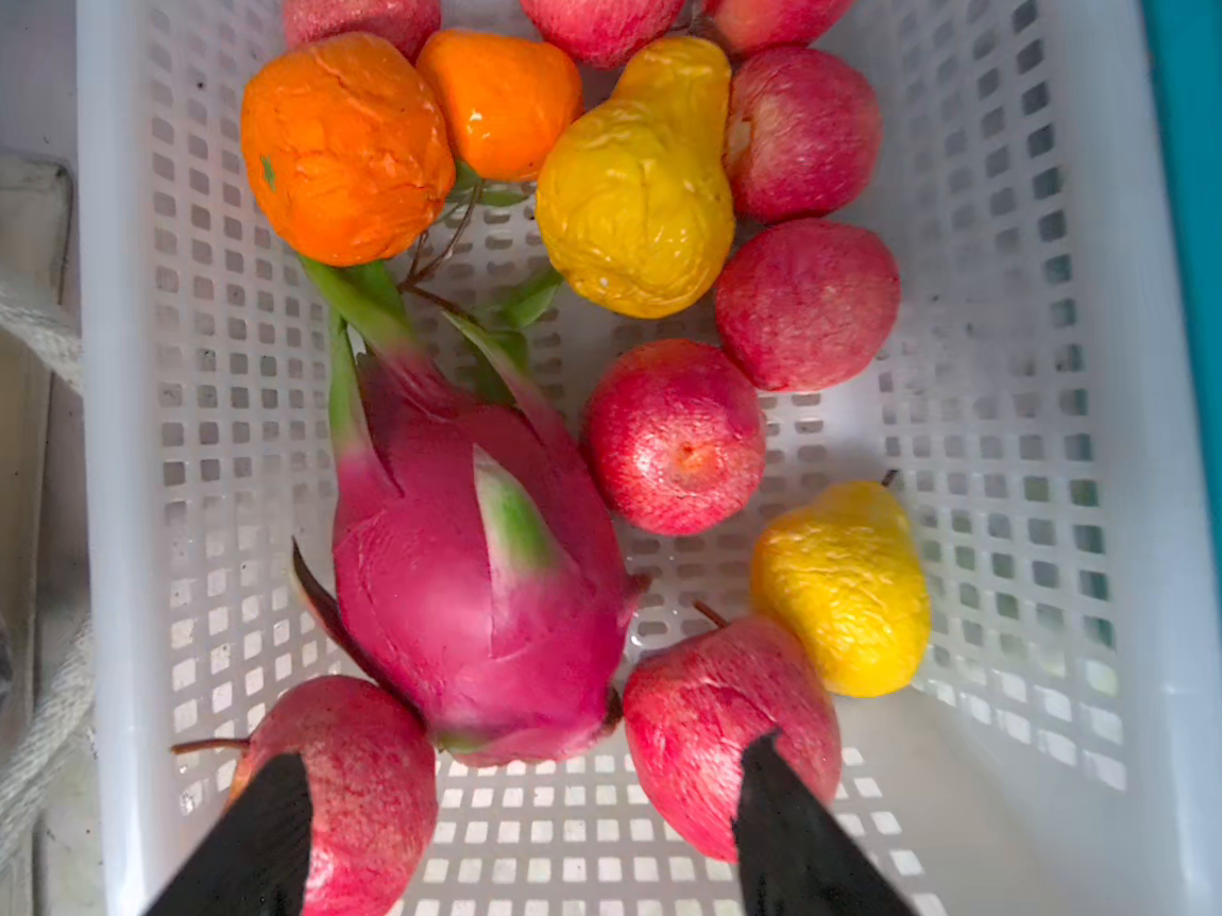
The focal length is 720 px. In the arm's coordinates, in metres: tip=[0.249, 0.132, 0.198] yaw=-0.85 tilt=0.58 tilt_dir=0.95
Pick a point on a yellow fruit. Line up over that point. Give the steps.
Yellow fruit: pixel (837, 579)
Where the gripper would land: (556, 615)
Offset right in the picture ~ 0.081 m
Offset up in the picture ~ 0.005 m
Picture right, in the arm's axes = (cos(yaw), sin(yaw)) = (cos(-0.85), sin(-0.85)) = (0.660, -0.751)
Picture up, in the arm's axes = (-sin(yaw), cos(yaw)) = (0.751, 0.660)
Move = offset right * picture right + offset up * picture up = 0.081 * (0.660, -0.751) + 0.005 * (0.751, 0.660) = (0.057, -0.058) m
Goal = tip + move = (0.249, 0.132) + (0.057, -0.058) = (0.306, 0.074) m
Length of the move = sqrt(0.057**2 + (-0.058)**2) = 0.081 m
Lined up to begin with (within 0.02 m)? 0.081 >= 0.02, so no
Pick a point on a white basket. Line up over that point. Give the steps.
White basket: pixel (1042, 779)
Where the gripper would land: (556, 615)
Offset right in the picture ~ 0.127 m
Offset up in the picture ~ -0.041 m
Picture right, in the arm's axes = (cos(yaw), sin(yaw)) = (cos(-0.85), sin(-0.85)) = (0.660, -0.751)
Picture up, in the arm's axes = (-sin(yaw), cos(yaw)) = (0.751, 0.660)
Move = offset right * picture right + offset up * picture up = 0.127 * (0.660, -0.751) + (-0.041) * (0.751, 0.660) = (0.053, -0.122) m
Goal = tip + move = (0.249, 0.132) + (0.053, -0.122) = (0.302, 0.010) m
Length of the move = sqrt(0.053**2 + (-0.122)**2) = 0.133 m
Lined up to begin with (within 0.02 m)? 0.133 >= 0.02, so no
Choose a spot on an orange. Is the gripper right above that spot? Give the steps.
Orange: pixel (341, 123)
Where the gripper would land: (556, 615)
Offset right in the picture ~ -0.059 m
Offset up in the picture ~ 0.127 m
Picture right, in the arm's axes = (cos(yaw), sin(yaw)) = (cos(-0.85), sin(-0.85)) = (0.660, -0.751)
Picture up, in the arm's axes = (-sin(yaw), cos(yaw)) = (0.751, 0.660)
Move = offset right * picture right + offset up * picture up = -0.059 * (0.660, -0.751) + 0.127 * (0.751, 0.660) = (0.056, 0.128) m
Goal = tip + move = (0.249, 0.132) + (0.056, 0.128) = (0.305, 0.260) m
Length of the move = sqrt(0.056**2 + 0.128**2) = 0.140 m
Lined up (within 0.02 m)? 0.140 >= 0.02, so no
